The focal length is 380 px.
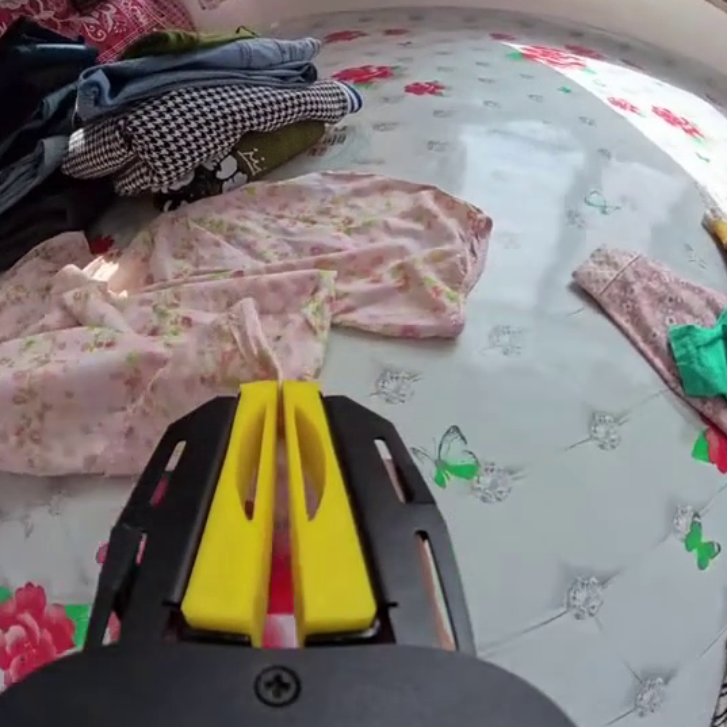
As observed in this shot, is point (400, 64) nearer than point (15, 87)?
No

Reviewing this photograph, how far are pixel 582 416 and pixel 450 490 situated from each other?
0.141 m

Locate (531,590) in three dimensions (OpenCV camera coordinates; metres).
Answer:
(0.135, 0.162, 0.246)

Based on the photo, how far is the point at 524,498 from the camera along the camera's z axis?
28.4 cm

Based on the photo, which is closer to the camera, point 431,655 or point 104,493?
point 431,655

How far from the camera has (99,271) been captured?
0.484m

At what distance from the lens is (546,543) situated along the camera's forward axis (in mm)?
264

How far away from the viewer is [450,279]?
395 mm

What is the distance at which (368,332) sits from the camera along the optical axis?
14.86 inches

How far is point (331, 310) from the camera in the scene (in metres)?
0.390

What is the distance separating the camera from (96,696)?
0.030 metres

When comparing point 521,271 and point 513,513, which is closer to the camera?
point 513,513

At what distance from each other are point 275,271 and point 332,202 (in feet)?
0.495

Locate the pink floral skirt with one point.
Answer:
[207, 325]

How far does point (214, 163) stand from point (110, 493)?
0.462 metres

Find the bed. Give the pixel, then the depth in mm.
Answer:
(547,528), 270 mm

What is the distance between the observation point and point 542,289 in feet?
1.293

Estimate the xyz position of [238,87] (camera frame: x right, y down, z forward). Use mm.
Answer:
(-141, -372, 415)

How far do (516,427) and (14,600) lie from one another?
520mm
